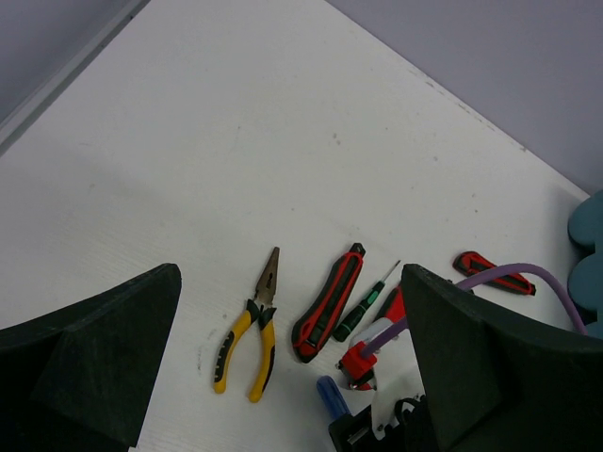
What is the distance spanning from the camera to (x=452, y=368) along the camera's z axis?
0.326ft

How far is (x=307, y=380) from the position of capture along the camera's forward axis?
15.66 inches

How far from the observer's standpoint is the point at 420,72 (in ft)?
2.080

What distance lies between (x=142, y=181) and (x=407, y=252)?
0.345 metres

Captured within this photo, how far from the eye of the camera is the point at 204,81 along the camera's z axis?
0.457 metres

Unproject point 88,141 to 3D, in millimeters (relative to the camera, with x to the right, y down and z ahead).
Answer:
(-225, -94, 380)

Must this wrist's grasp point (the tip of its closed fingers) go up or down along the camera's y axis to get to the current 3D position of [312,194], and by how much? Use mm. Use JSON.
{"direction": "up", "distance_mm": 64}

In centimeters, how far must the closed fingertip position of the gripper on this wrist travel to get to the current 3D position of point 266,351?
25.6

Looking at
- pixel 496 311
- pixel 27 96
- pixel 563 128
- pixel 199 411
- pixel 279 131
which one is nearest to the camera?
pixel 496 311

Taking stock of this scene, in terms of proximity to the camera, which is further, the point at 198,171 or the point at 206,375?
the point at 198,171

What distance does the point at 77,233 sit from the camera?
0.351 metres

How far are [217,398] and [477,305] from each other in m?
0.325

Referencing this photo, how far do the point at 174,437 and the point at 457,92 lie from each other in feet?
2.195

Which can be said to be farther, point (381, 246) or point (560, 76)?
point (560, 76)

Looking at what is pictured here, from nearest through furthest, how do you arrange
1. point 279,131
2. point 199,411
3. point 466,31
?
point 199,411
point 279,131
point 466,31

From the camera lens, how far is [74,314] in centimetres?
9.2

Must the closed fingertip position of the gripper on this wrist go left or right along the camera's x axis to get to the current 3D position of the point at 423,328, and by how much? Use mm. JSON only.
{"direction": "right", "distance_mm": 46}

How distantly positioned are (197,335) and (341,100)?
0.380 meters

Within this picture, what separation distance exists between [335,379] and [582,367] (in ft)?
1.271

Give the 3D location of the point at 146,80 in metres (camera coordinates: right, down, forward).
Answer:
(-0.184, -0.176, 0.426)

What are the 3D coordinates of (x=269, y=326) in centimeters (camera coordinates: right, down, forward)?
(-3.6, 10.0, 38.7)

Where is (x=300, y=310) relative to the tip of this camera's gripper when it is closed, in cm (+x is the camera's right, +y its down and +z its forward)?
(0.2, 7.3, 26.9)

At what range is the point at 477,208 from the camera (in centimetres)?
59.0

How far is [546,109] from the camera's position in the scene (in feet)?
2.048

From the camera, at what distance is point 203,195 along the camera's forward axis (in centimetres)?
41.2

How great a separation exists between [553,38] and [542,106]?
0.123 meters

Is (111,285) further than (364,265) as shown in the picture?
No
